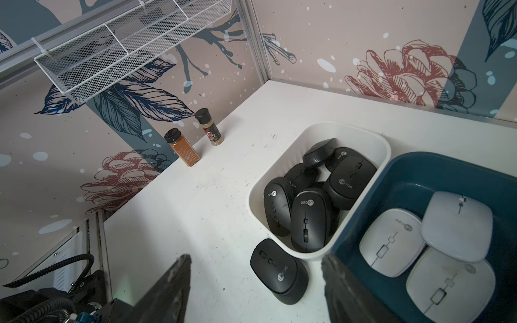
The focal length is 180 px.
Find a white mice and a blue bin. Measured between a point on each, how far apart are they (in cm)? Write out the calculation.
White mice: at (392, 243), depth ≈ 24.4 cm
Blue bin: at (417, 174), depth ≈ 28.7 cm
Difference in the image plane ≈ 11.1 cm
Depth difference = 28.7 - 24.4 = 4.3 cm
Distance = √(difference in the image plane² + depth difference²) = √(11.1² + 4.3²) = 11.9 cm
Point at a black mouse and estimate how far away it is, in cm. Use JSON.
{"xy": [280, 271], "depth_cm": 26.8}
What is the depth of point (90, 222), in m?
0.535
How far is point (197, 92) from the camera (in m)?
0.626
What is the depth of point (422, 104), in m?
0.430
